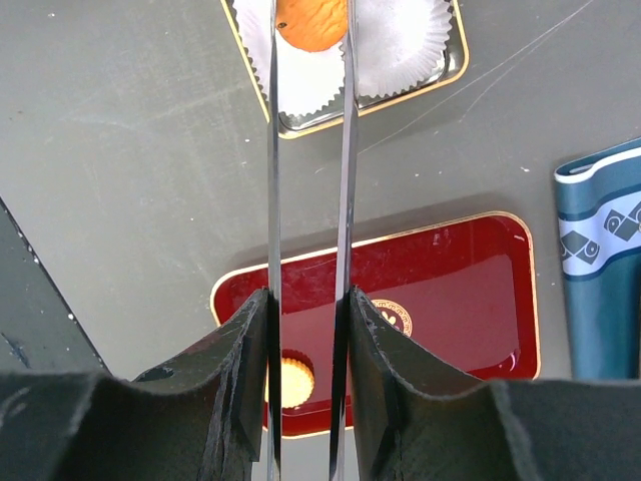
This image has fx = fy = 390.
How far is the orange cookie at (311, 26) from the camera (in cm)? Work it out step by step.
Physical size ≈ 3.7 cm
Edge pixels: (277, 26), (347, 26)
Apparent size = 347 - 277 = 70 px
Distance from the camera = focal length × physical size / apparent size = 390 × 3.7 / 70 = 20.6 cm
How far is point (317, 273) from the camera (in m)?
0.306
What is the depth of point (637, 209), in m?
0.284
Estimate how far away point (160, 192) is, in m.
0.288
